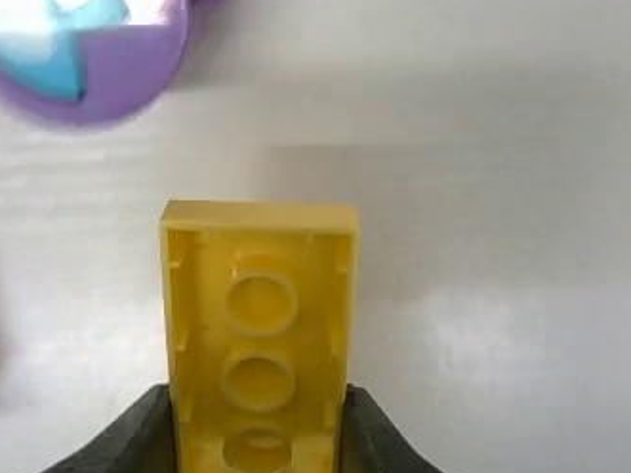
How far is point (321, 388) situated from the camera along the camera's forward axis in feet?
0.439

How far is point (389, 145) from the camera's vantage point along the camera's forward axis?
15.8 cm

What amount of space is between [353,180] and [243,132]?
2.5 cm

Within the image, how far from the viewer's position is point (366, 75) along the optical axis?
153 mm

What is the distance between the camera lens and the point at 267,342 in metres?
0.130

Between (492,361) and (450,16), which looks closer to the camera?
(450,16)

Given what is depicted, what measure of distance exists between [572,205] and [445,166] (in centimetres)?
3.0

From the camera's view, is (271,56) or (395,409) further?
(395,409)

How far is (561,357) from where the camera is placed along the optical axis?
6.95 inches

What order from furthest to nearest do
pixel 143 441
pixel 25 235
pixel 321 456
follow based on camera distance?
pixel 25 235
pixel 321 456
pixel 143 441

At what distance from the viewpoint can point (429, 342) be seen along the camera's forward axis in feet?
0.569

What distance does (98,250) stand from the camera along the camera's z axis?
16.2cm

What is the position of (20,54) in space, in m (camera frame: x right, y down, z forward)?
(-0.046, -0.028, 0.118)

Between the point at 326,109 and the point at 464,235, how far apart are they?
1.60 inches

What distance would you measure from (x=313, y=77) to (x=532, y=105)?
0.045m

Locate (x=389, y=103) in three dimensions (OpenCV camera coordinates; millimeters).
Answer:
(15, -27, 155)

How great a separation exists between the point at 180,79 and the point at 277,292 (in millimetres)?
52

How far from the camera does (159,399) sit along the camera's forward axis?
13.1 cm

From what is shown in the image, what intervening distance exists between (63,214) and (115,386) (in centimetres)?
4.3

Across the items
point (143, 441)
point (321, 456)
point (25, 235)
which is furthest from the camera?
point (25, 235)

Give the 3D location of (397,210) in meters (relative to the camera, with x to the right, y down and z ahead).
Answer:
(0.017, -0.005, 0.163)

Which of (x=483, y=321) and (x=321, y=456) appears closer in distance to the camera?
(x=321, y=456)

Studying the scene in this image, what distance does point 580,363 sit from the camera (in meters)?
0.177
